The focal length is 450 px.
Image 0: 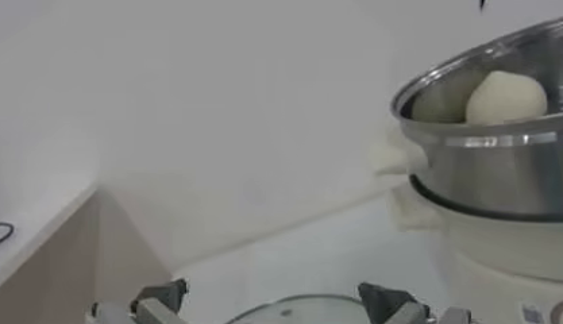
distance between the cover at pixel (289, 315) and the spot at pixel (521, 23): 21.6 in
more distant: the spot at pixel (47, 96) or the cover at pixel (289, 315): the spot at pixel (47, 96)
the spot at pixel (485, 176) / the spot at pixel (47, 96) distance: 26.4 in
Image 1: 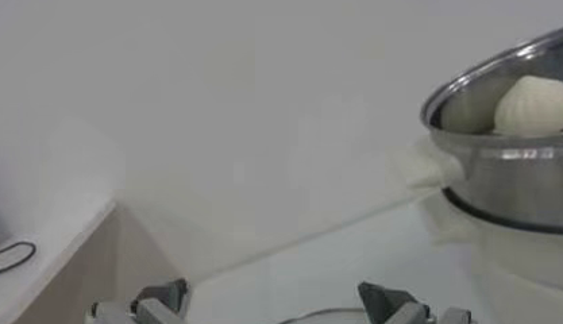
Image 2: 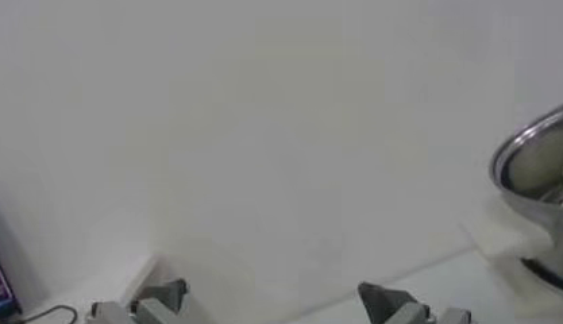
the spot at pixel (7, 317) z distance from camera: 28.2 in
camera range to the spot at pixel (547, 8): 25.1 in
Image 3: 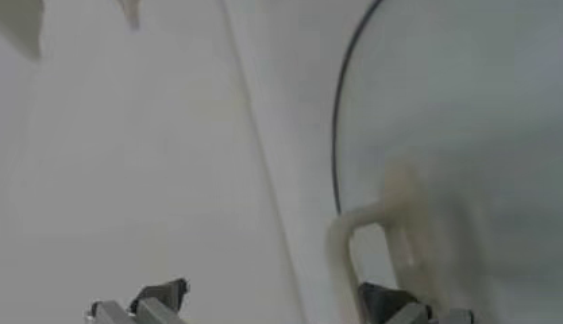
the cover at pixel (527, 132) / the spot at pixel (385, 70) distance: 3.8 in
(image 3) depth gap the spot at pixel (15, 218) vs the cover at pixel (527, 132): 12.5 in
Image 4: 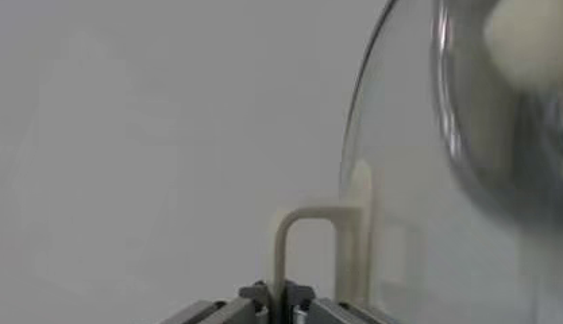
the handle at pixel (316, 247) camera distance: 21.8 in
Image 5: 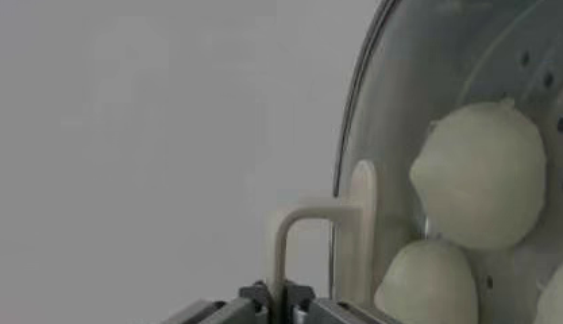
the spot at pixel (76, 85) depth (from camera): 18.9 in
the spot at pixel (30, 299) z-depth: 19.2 in
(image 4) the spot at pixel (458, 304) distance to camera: 21.6 in
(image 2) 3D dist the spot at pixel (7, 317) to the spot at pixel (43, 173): 10.1 in
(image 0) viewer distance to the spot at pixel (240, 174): 29.8 in
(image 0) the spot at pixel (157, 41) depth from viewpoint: 27.5 in
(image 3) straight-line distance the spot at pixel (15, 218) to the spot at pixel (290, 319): 13.8 in
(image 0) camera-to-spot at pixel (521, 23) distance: 27.2 in
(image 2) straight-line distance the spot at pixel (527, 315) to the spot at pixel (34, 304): 29.7 in
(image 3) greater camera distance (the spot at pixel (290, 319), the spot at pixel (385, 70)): the spot at pixel (290, 319)
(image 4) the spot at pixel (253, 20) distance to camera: 21.4 in
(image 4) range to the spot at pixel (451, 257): 21.7 in
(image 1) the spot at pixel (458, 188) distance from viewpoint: 15.2 in
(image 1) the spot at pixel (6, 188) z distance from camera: 29.4 in
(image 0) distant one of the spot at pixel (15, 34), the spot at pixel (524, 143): the spot at pixel (15, 34)
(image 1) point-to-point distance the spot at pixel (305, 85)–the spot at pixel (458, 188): 14.5 in
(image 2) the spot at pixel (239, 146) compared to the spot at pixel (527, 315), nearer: the spot at pixel (527, 315)
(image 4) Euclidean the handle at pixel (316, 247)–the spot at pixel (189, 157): 7.6 in
